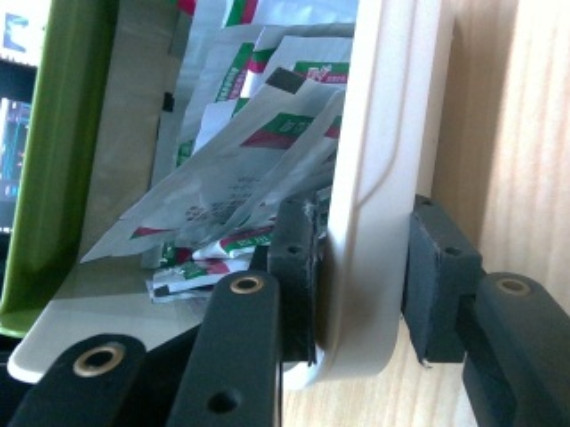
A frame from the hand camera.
What distance is the surface at x=506, y=338 from the camera at?
Approx. 2.2 inches.
How far off is the green lid near x=52, y=161 from whoever took this picture?
Approx. 5.1 inches.
depth from camera for the surface at x=48, y=287
Approx. 4.8 inches.
does the camera sit more than 20 inches from the surface at x=330, y=404
Return a boolean.
False
What's the depth to the surface at x=474, y=136?
Approx. 5.0 inches.
